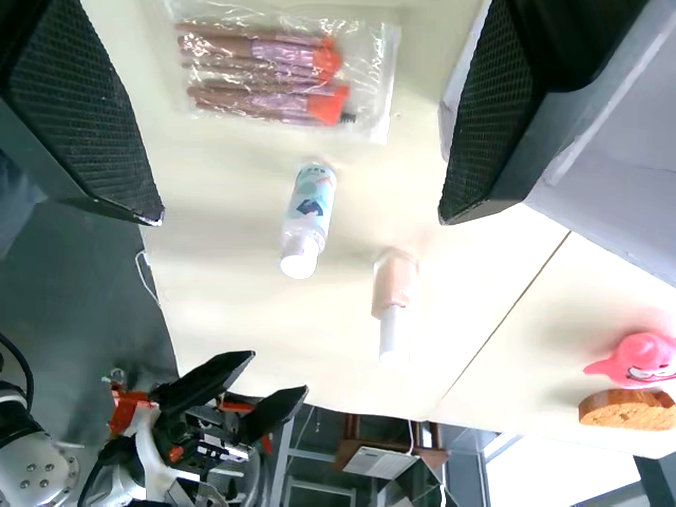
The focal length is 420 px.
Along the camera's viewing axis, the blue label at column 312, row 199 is 302 mm out.
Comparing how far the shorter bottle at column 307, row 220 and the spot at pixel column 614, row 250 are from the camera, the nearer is the spot at pixel column 614, row 250.
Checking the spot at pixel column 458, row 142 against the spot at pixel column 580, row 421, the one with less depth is the spot at pixel column 458, row 142.
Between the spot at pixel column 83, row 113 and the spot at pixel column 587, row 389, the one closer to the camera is the spot at pixel column 83, row 113.
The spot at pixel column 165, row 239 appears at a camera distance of 409 mm.
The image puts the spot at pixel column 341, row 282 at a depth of 432 mm.
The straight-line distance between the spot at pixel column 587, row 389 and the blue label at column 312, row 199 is 477 mm.
